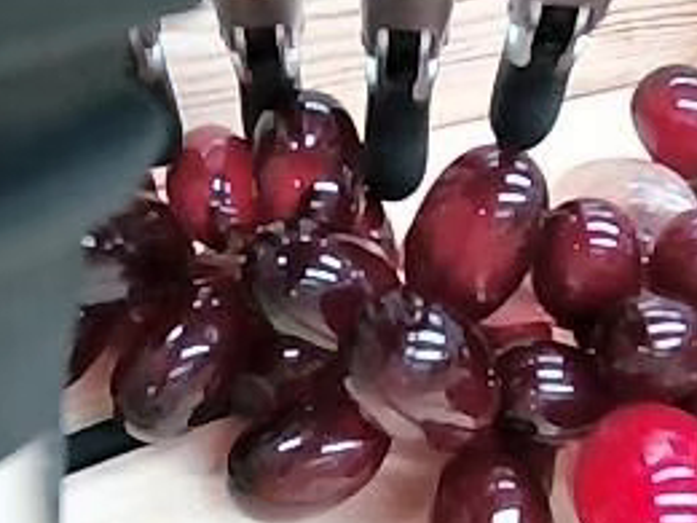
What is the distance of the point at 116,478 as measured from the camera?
163 millimetres

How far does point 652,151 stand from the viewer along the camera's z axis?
0.21m

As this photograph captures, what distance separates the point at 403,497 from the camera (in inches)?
6.93

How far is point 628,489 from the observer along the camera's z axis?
0.434 feet

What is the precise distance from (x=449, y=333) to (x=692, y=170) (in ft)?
0.32

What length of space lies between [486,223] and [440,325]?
0.089 feet

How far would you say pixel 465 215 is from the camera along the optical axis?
5.99 inches

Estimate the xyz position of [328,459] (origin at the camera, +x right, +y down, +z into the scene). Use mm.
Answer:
(-3, 36, 151)

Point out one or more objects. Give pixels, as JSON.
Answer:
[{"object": "red grapes", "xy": [636, 328]}]

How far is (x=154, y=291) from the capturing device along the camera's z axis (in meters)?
0.16

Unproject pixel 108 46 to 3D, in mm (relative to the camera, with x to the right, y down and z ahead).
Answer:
(-16, -14, 56)

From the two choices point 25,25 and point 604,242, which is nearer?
point 25,25

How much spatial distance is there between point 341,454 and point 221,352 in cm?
2.9

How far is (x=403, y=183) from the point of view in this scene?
0.17 metres

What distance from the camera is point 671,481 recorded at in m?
0.13
